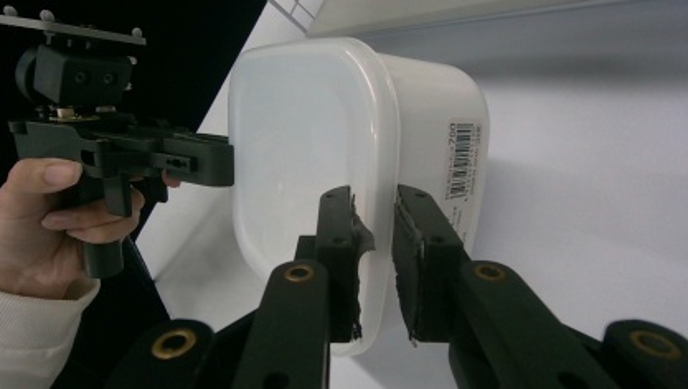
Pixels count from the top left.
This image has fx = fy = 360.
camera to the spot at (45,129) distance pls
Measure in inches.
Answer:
7.5 in
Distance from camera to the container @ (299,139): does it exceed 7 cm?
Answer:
yes
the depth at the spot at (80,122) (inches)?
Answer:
8.0 in
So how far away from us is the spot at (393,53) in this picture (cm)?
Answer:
26.9 cm
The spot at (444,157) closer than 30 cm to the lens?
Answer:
yes
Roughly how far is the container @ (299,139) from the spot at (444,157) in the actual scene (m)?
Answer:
0.065 m
